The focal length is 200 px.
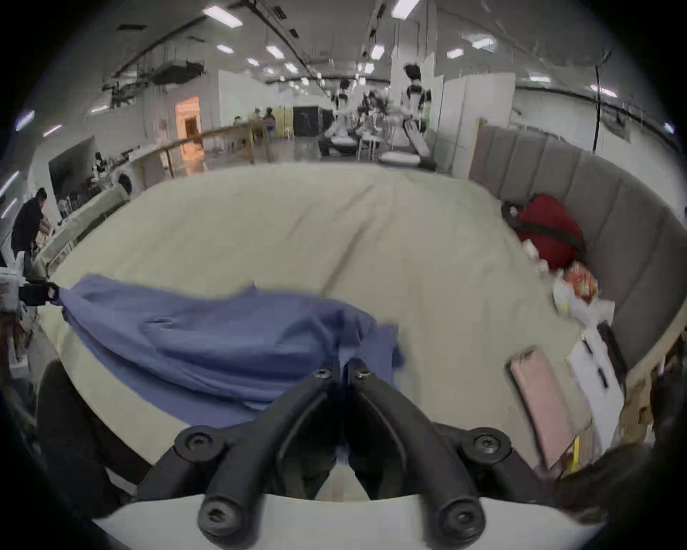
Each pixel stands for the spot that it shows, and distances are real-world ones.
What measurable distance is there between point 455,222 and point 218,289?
1.730ft

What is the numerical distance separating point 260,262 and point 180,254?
7.58 inches

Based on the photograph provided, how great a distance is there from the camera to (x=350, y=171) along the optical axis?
30.97 inches

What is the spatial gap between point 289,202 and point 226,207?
181 mm

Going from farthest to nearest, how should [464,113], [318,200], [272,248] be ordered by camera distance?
[464,113] → [318,200] → [272,248]

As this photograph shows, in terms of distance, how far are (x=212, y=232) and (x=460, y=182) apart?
3.306 feet

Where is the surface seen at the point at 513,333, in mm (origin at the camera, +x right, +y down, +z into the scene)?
(246, 84, 218)

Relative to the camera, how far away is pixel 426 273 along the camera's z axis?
0.305 metres

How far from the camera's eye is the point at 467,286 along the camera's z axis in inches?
11.22

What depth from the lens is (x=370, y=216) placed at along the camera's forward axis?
44.5cm

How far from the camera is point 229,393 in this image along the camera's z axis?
0.449 feet

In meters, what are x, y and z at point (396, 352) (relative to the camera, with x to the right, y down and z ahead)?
(0.057, 0.082, 0.200)

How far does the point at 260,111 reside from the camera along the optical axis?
496.7 cm

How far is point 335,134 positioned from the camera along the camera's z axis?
3.214m

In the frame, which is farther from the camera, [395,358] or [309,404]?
[395,358]

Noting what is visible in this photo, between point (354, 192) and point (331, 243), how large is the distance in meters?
0.291

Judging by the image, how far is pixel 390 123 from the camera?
9.617 ft

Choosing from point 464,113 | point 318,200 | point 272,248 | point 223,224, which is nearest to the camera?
point 272,248

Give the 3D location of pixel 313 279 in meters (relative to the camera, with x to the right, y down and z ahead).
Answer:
(-0.042, 0.005, 0.284)

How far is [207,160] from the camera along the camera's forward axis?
14.479ft

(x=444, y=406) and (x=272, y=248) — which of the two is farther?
(x=272, y=248)

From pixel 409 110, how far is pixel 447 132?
1526 mm

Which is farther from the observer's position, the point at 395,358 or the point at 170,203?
the point at 170,203
